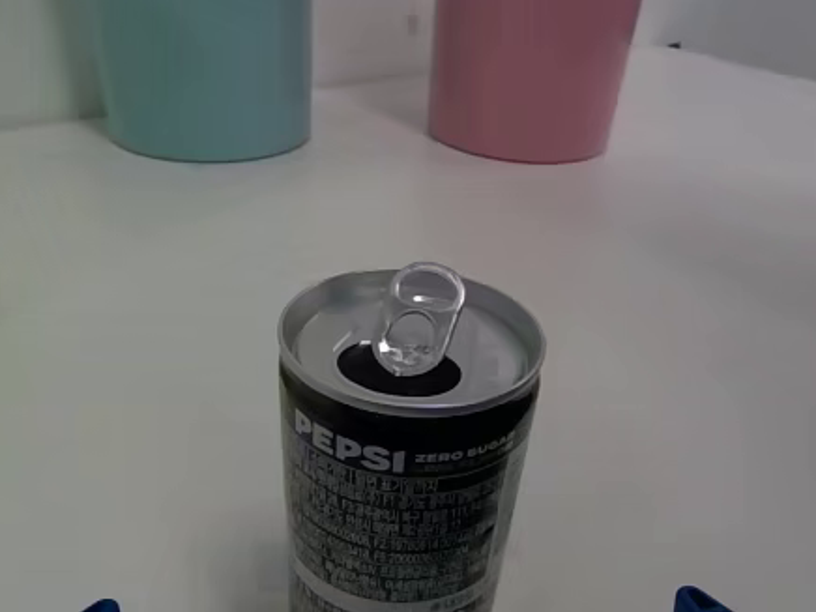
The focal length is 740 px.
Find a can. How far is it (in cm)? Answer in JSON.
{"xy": [410, 506], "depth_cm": 13.7}
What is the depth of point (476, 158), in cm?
56.5
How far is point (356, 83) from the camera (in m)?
0.723
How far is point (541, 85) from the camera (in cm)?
52.6
